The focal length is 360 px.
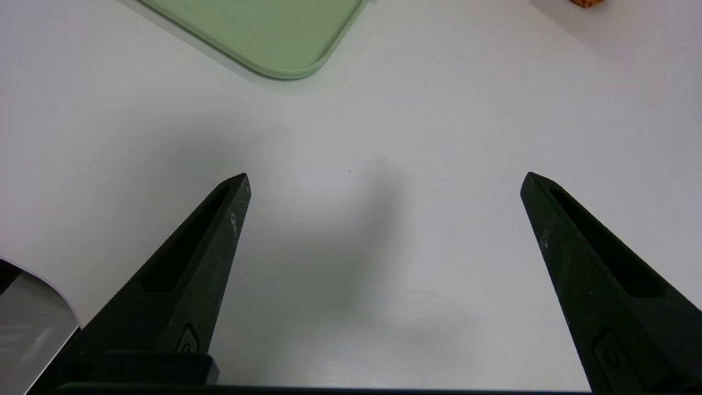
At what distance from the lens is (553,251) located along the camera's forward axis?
9.5cm

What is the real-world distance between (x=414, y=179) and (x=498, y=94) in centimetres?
10.9

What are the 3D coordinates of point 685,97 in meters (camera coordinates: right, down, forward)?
(0.331, -0.102, 0.352)

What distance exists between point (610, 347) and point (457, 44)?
0.253 m

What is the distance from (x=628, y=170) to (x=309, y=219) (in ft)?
0.904

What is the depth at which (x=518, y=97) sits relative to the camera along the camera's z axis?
279mm

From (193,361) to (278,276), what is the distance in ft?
0.431

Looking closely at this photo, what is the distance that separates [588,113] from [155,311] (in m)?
0.346

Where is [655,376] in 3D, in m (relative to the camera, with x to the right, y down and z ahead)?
(0.053, 0.031, 0.061)

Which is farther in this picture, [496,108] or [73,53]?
[496,108]

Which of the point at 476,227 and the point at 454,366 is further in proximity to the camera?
the point at 476,227

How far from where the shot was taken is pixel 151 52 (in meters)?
0.198

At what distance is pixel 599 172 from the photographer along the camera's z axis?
0.931 ft

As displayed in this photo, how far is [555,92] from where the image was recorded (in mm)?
294

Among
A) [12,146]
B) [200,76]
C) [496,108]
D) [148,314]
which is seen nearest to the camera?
[148,314]

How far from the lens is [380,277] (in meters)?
0.203

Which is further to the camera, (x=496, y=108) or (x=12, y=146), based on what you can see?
(x=496, y=108)

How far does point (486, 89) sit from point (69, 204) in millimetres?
271

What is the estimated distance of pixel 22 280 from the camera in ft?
0.508

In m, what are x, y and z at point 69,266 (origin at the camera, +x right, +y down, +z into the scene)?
(-0.129, 0.030, 0.160)

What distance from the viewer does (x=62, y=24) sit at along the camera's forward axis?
188 mm

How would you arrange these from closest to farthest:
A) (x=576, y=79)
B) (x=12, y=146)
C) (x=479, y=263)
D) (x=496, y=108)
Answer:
(x=12, y=146), (x=479, y=263), (x=496, y=108), (x=576, y=79)

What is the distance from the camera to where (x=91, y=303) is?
0.520 ft
